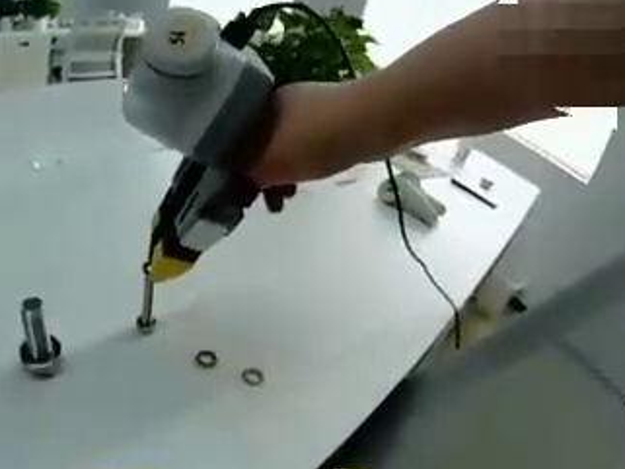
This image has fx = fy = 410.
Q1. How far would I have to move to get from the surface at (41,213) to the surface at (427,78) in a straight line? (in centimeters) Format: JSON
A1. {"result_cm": 47.8}

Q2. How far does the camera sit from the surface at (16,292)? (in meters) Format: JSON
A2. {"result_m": 0.324}

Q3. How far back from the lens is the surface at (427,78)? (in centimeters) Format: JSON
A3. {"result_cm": 20.4}

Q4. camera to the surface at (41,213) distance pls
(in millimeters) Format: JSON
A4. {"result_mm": 448}

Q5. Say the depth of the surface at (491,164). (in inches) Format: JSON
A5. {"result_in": 73.4}

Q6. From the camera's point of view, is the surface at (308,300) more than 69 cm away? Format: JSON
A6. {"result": false}

